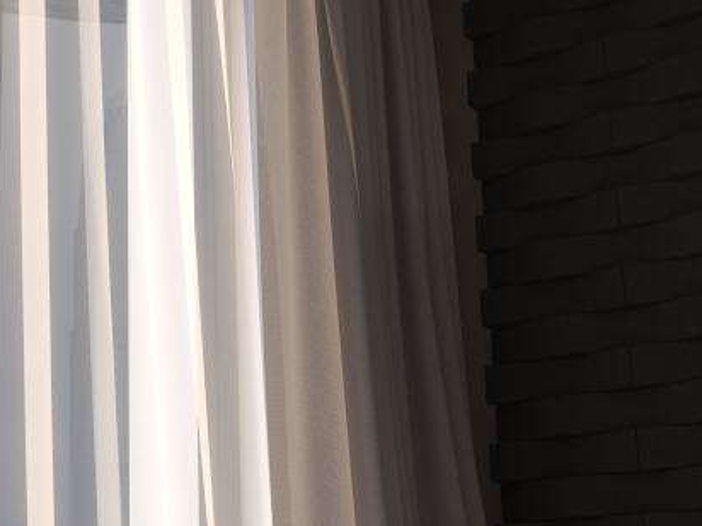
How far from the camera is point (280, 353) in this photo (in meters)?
3.09

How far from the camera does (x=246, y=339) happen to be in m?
3.00

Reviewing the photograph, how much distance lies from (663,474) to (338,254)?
3.15 feet

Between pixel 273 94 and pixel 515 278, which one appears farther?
pixel 515 278

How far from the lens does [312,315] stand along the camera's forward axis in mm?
3204

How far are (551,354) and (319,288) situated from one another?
79 centimetres

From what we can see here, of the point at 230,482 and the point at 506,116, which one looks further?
the point at 506,116

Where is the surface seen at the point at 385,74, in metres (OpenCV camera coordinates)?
(0.09, -0.49, 3.86)

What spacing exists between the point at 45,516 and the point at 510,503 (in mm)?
1777

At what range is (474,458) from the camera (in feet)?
12.3

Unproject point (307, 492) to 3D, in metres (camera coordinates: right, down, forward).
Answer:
(-0.09, 0.48, 3.11)

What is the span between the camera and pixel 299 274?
322cm

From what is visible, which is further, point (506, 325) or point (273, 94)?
point (506, 325)

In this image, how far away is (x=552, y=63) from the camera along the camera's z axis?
3.92m

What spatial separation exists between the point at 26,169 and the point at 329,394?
3.42 feet

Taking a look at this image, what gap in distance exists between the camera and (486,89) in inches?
157

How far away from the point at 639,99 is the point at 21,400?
80.0 inches

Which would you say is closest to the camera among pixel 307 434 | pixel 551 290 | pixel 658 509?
pixel 307 434

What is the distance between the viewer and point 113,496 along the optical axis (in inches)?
95.5

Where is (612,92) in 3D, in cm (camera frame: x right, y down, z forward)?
(66, -43, 382)

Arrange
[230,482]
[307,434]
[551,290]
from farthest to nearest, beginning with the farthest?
[551,290] → [307,434] → [230,482]

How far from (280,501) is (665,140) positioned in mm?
1369

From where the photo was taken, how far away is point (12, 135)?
7.65 ft
